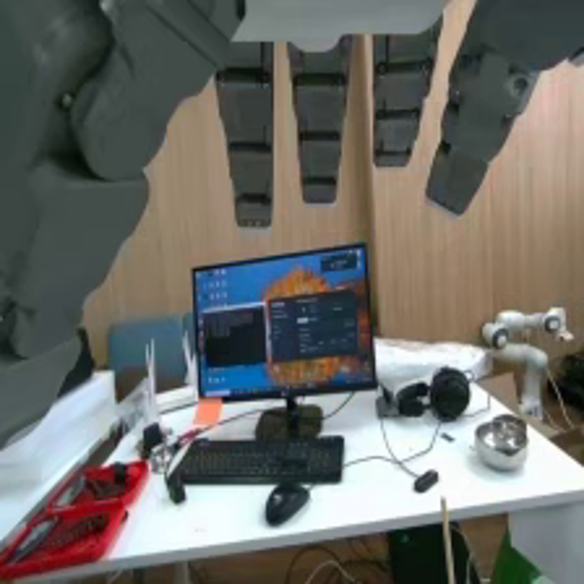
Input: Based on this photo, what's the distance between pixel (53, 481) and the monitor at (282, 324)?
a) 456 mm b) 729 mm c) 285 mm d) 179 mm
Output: b
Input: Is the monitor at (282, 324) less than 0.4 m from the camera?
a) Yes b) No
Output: b
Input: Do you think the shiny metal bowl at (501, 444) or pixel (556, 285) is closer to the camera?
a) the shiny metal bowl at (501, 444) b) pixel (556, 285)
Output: a
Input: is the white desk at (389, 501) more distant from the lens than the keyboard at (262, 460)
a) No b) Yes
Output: a
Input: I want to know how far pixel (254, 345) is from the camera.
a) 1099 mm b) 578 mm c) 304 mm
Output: a
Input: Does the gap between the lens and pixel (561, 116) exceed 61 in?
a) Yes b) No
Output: a
